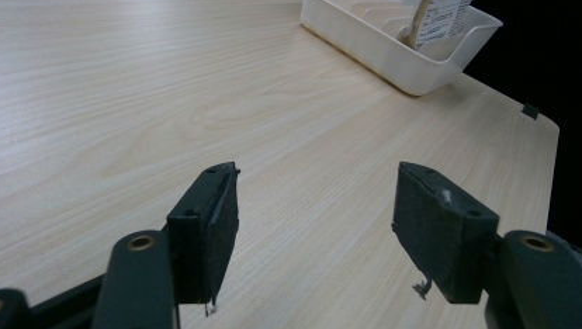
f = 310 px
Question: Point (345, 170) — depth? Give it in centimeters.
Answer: 24.6 centimeters

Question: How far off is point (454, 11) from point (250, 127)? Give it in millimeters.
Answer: 284 millimeters

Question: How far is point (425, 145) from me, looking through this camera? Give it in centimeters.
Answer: 30.4 centimeters

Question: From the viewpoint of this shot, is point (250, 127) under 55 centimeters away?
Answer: yes

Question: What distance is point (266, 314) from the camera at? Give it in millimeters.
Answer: 153 millimeters

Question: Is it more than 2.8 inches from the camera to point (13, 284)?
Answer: yes

